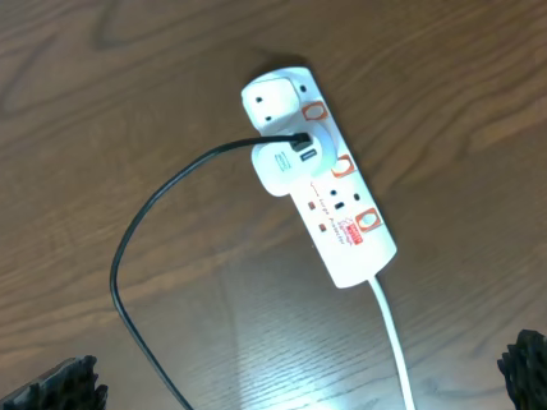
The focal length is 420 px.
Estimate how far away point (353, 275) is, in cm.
37.5
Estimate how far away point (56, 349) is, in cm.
43.7
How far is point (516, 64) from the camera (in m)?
0.374
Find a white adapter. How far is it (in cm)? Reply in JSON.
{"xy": [311, 171], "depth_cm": 34.2}
